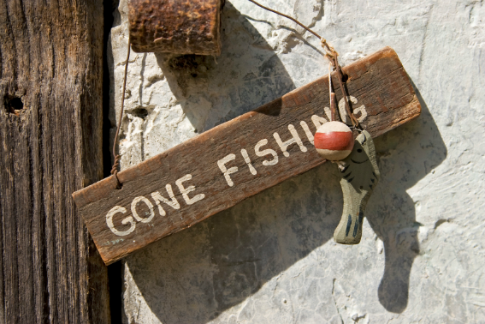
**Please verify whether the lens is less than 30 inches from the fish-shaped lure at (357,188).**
Yes

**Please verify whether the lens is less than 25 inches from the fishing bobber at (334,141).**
Yes

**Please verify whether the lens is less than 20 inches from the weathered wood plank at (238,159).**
Yes

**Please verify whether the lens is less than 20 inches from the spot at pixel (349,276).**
Yes

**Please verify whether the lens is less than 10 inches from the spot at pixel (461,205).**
No

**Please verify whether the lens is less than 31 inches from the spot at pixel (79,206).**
Yes

